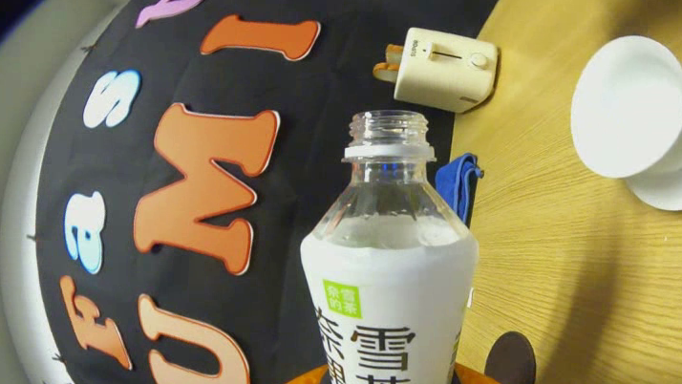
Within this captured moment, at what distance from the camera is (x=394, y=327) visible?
7.6 centimetres

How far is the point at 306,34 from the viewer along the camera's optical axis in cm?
63.6

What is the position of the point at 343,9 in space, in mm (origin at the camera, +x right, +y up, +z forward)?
(-17, 532, 646)

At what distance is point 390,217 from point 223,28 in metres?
0.829

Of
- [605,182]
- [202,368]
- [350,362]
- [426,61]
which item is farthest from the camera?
[202,368]

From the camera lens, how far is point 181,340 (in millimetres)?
584

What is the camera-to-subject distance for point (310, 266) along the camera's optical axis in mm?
87

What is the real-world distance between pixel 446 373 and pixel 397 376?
2.5 cm

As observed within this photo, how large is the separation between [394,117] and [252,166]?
0.538m

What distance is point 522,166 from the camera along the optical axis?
11.87 inches

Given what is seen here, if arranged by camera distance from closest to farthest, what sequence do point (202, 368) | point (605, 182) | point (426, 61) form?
point (605, 182), point (426, 61), point (202, 368)

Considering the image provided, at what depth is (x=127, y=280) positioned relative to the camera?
0.628 metres

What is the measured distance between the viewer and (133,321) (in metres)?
0.619

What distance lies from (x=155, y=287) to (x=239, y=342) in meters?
0.257

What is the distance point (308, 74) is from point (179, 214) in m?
0.434

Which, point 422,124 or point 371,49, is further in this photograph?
point 371,49

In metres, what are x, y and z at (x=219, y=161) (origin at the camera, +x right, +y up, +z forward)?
(-0.253, 0.078, 0.600)

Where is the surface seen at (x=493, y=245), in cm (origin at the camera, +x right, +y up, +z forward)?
(18.0, -6.9, 32.3)

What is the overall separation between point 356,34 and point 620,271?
0.726 metres

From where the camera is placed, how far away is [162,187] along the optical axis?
0.610 metres

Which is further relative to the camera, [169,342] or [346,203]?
[169,342]

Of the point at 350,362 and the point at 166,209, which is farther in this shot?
the point at 166,209

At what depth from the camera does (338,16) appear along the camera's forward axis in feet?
2.116
